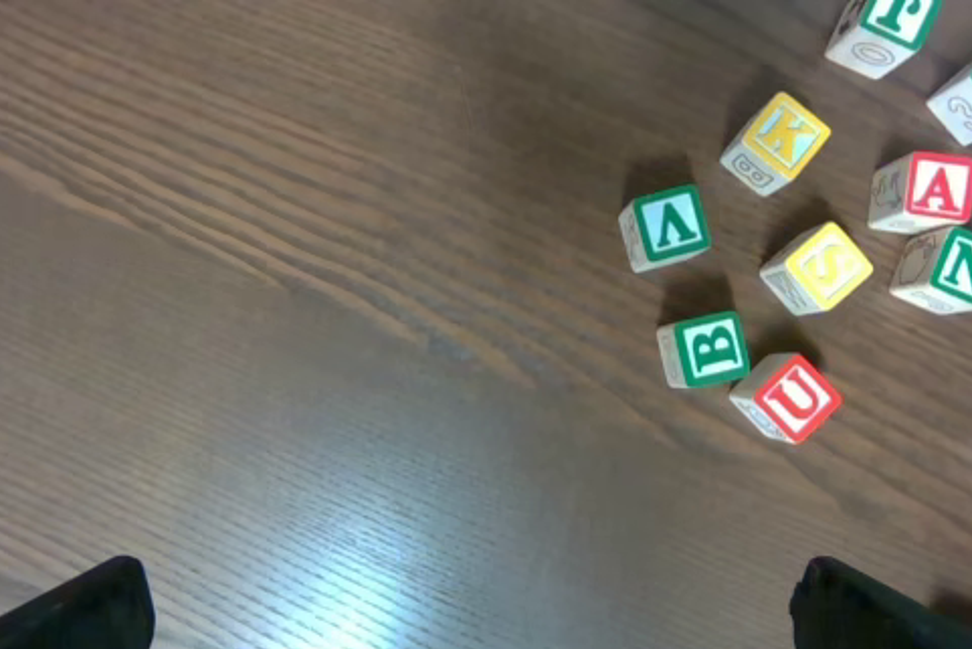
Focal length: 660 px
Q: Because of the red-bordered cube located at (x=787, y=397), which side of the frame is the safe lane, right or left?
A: left
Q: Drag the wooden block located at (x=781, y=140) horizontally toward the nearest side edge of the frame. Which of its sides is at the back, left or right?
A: left
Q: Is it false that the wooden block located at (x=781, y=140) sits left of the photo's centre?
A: yes
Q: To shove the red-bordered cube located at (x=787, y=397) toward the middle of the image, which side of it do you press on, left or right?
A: right
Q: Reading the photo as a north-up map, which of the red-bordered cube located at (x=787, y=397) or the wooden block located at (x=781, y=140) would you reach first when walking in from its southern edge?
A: the red-bordered cube
